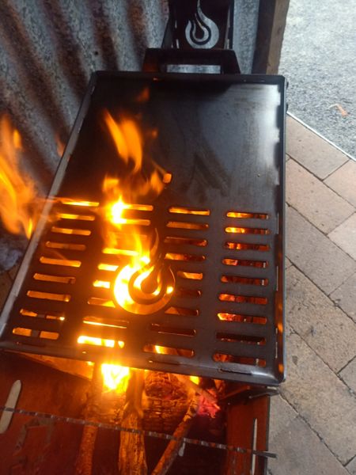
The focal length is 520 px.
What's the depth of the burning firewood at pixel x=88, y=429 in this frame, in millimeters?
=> around 801 millimeters
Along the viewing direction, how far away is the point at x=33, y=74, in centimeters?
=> around 77.8 centimeters
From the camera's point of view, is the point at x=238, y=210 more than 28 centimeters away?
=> yep
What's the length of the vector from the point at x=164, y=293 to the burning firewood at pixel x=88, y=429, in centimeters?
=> around 30.4 centimeters
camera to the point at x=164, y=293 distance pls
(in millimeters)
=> around 638 millimeters
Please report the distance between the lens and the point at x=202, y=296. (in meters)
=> around 0.636 meters
